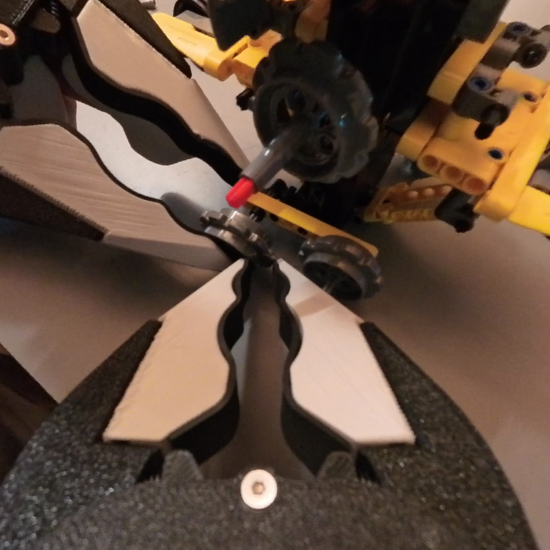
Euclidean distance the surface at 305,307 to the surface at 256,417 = 0.067 metres
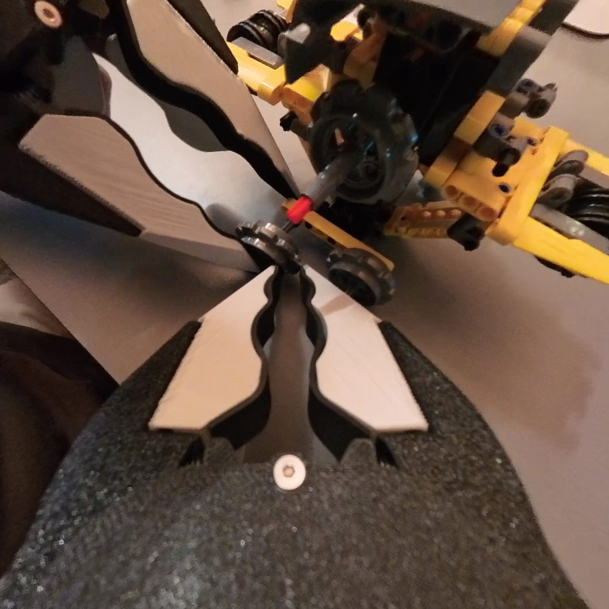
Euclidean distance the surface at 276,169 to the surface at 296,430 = 0.133 metres
